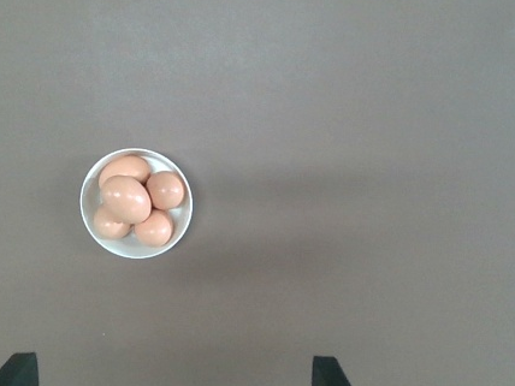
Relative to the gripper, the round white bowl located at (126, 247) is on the left.
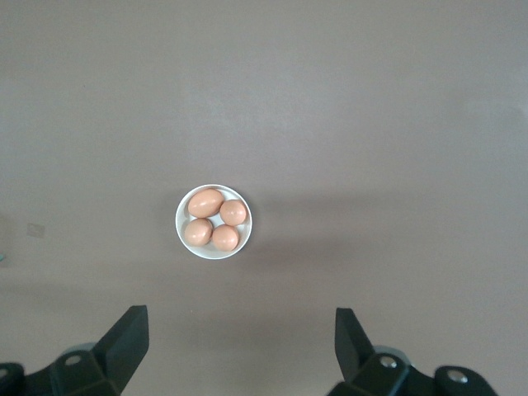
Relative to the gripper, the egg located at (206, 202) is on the left.
